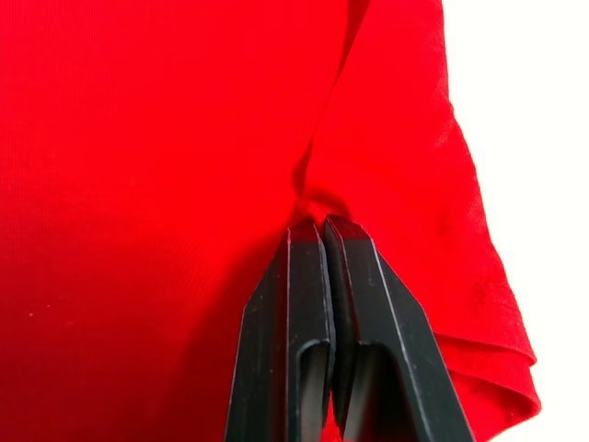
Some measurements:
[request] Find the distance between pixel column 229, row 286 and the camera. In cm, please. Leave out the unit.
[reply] 9.1
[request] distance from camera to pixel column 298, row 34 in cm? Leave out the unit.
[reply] 11.1
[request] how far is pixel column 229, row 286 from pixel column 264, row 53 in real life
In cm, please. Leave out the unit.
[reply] 6.9
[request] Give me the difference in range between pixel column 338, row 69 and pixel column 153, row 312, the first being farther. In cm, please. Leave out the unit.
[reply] 2.4
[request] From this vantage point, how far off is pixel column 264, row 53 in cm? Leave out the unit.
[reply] 10.7
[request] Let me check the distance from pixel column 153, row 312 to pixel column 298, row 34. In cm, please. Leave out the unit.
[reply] 9.0
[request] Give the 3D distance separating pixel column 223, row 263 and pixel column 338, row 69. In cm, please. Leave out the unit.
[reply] 6.8
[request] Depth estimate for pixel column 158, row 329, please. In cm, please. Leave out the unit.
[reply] 8.7
